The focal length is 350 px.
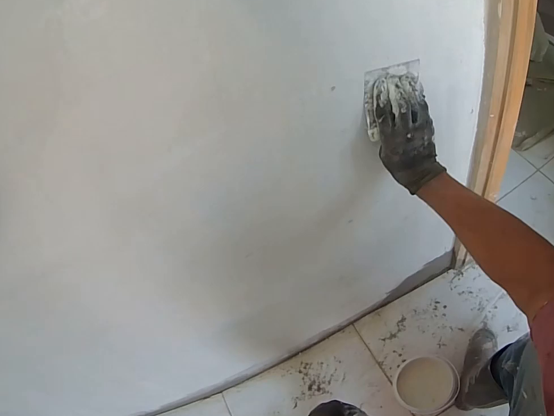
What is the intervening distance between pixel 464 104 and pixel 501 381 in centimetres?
54.6

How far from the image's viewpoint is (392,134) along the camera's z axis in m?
0.47

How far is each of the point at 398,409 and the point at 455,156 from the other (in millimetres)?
730

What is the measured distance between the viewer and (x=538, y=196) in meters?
1.07

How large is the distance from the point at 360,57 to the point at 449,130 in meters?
0.27

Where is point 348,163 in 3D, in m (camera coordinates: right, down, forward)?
(0.115, -0.071, 0.550)

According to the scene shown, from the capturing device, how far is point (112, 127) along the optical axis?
35.6 centimetres

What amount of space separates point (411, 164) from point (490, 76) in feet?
0.79

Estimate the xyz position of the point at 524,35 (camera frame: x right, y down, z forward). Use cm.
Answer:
(41.3, -28.7, 42.8)

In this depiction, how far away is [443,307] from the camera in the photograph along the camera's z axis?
3.231 feet

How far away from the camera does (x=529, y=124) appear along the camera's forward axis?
1275 millimetres

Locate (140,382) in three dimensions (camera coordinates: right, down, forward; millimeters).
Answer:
(-348, 430, 738)

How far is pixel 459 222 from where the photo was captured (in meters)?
0.44

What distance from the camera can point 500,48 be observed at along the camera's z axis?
0.45 m

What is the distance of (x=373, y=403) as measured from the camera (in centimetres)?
88.5

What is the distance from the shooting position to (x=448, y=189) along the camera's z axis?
465 mm
